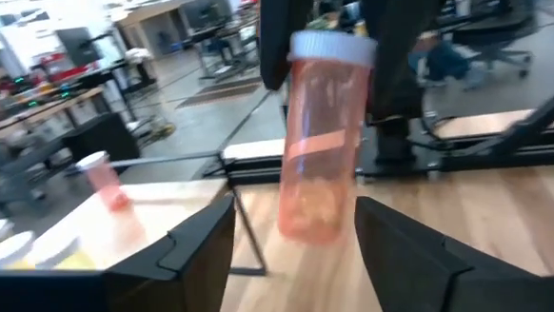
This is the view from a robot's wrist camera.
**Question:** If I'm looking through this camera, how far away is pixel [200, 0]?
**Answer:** around 16.8 feet

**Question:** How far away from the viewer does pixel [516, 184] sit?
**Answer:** around 1.3 feet

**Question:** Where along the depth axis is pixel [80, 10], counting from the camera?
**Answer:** around 13.6 feet

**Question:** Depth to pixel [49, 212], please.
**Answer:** around 8.9 feet

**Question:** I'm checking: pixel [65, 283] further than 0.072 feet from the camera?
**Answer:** yes

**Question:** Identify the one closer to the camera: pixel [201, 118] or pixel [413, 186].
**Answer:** pixel [413, 186]

